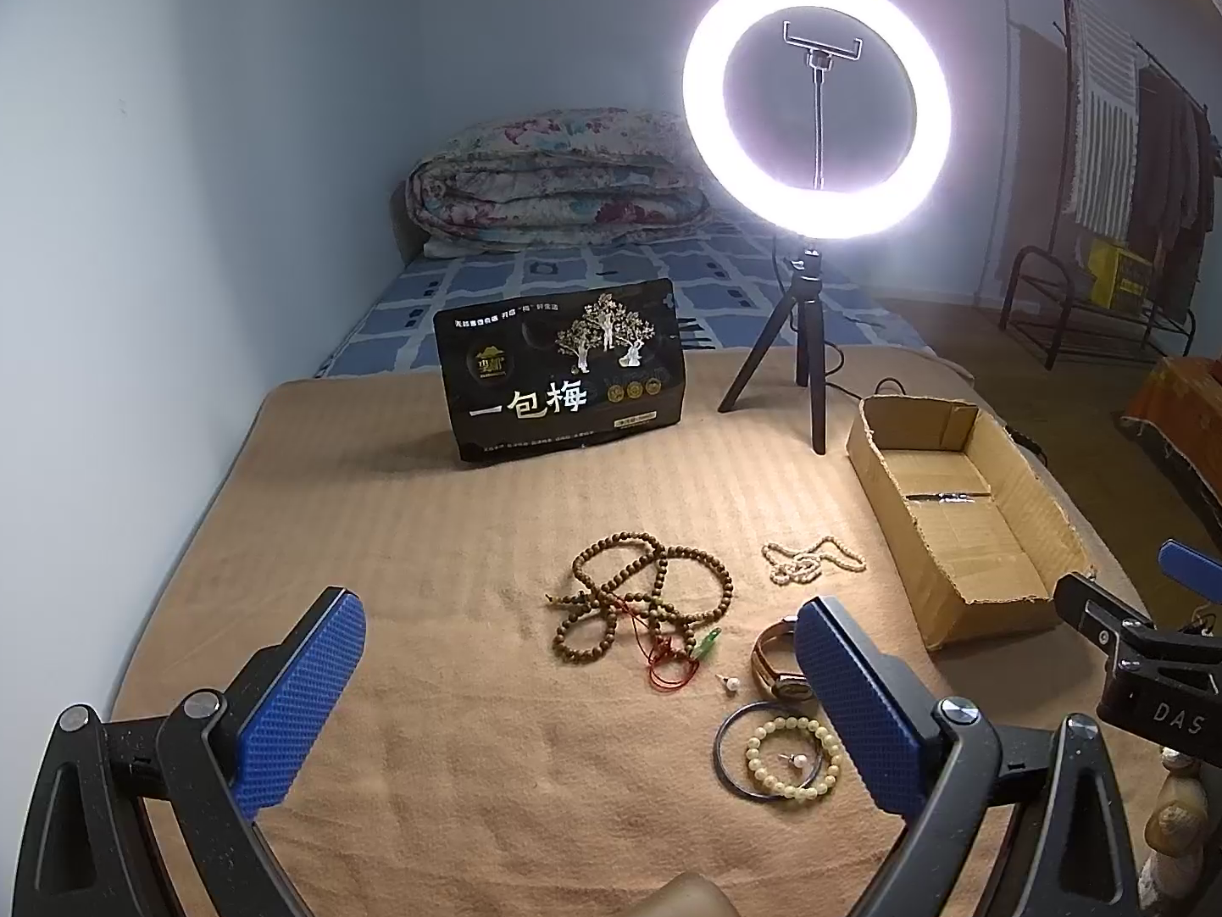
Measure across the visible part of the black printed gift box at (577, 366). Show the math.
Actual size ≈ 23.1 cm
Opposite edges: (445, 389), (680, 349)
Size in pixels = sqrt((680 - 445)^2 + (389 - 349)^2) = 238 px
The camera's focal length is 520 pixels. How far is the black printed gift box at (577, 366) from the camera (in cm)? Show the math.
Depth = focal length * actual size / size in pixels = 520 * 23.1 / 238 = 50.5 cm
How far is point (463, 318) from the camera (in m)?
0.457
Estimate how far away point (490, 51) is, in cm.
118.7
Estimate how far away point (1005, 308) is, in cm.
149.2
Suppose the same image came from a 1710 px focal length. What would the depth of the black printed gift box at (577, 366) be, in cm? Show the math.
Depth = focal length * actual size / size in pixels = 1710 * 23.1 / 238 = 166.0 cm
